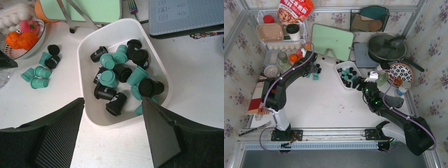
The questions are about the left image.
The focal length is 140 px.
Question: Would a move to the left bring the gripper in line with the storage basket at pixel 86,66?
Answer: yes

Question: Would the storage basket at pixel 86,66 remain out ahead of the end effector after it moves 40 cm forward?
Answer: no

